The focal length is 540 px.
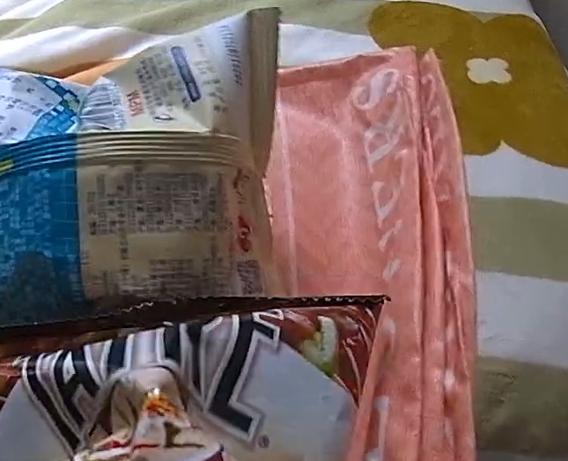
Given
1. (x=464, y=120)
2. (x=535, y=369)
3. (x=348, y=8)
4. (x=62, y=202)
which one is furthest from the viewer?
(x=348, y=8)

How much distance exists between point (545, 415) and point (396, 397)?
315 millimetres

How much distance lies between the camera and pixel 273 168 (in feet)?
0.725

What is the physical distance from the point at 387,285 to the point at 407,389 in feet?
0.131

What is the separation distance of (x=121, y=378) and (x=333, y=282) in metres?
0.103

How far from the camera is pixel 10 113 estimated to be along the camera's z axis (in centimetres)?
14.9

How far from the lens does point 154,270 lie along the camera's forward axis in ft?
0.459

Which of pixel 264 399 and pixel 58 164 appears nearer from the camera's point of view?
pixel 264 399

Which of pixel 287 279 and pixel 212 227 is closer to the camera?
pixel 212 227

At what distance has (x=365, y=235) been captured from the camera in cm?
19.3

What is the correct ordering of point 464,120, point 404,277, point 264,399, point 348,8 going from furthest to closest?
point 348,8 → point 464,120 → point 404,277 → point 264,399

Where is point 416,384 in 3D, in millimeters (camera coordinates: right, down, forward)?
(36, 39, 137)

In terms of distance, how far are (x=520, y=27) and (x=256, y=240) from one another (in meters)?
0.582

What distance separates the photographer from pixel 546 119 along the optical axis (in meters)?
0.499

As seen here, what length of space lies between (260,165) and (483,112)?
40.3 centimetres

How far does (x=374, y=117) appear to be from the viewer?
8.81 inches

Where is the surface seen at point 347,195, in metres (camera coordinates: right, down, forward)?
(0.025, -0.014, 0.209)

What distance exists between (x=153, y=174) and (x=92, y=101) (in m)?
0.038

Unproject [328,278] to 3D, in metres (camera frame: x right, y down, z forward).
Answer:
(0.016, 0.016, 0.190)

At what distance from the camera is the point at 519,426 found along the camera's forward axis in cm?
37.6

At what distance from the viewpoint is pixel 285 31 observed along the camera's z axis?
55.1 cm

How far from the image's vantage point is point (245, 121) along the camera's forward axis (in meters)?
0.163

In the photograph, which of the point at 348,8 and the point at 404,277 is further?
the point at 348,8
